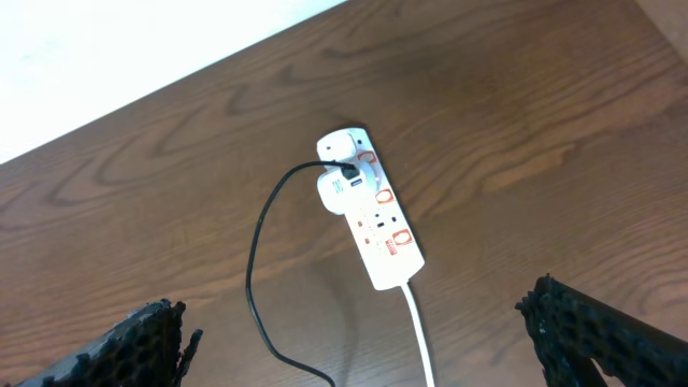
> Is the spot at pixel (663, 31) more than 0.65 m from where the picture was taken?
No.
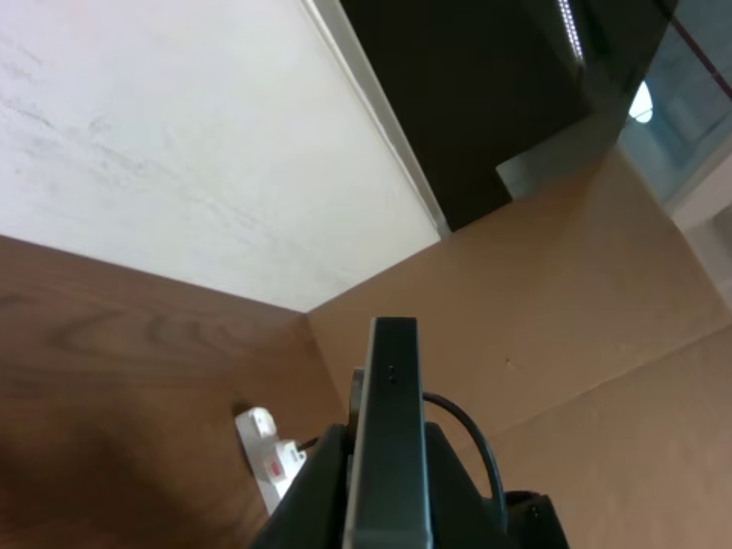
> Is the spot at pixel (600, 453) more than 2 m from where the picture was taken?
No.
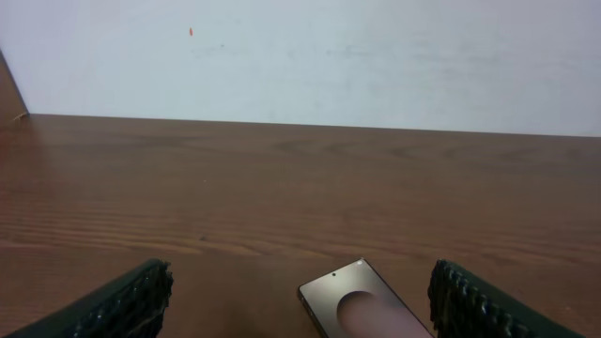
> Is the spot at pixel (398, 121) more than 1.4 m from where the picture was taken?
No.
